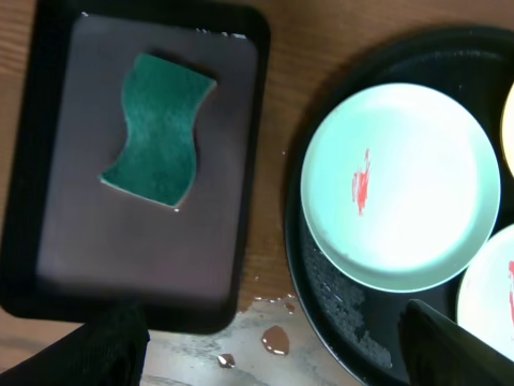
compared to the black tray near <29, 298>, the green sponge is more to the right in this shot.
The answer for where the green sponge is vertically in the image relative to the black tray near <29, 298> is up.
